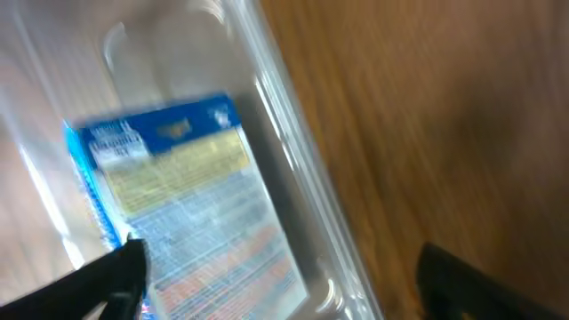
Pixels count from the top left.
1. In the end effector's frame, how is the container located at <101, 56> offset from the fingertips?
15.3 cm left, 5.0 cm up, 18.1 cm forward
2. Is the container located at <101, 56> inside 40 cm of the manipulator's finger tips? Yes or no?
yes
